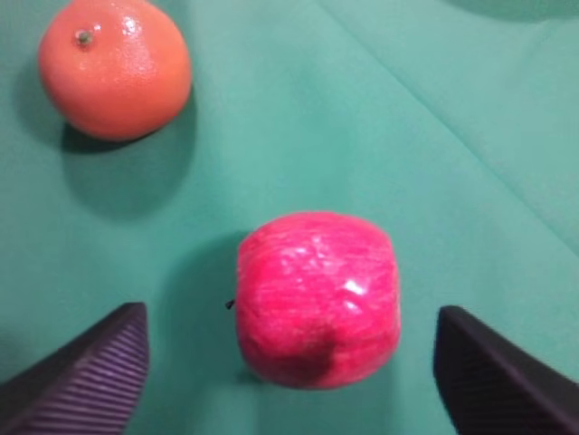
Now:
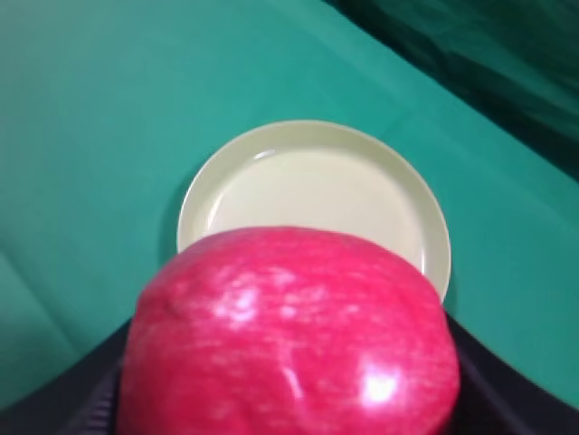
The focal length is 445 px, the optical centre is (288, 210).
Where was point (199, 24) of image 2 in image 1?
out of view
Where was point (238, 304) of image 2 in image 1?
moved
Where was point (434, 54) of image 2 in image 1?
out of view
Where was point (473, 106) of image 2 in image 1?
out of view
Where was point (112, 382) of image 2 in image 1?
on the gripper
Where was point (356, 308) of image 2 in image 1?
moved
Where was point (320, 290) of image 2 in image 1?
moved
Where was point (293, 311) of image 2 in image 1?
moved
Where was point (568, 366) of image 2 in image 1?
out of view
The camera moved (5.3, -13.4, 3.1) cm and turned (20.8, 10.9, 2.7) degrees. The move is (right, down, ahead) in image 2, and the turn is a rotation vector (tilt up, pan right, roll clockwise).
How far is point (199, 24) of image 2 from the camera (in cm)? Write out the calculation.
Match in image 1: out of view, so can't triangulate
Depth by eye ≈ 42.0 cm
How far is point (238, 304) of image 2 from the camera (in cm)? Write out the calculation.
Match in image 1: it moved, so can't triangulate
Depth by eye ≈ 7.3 cm
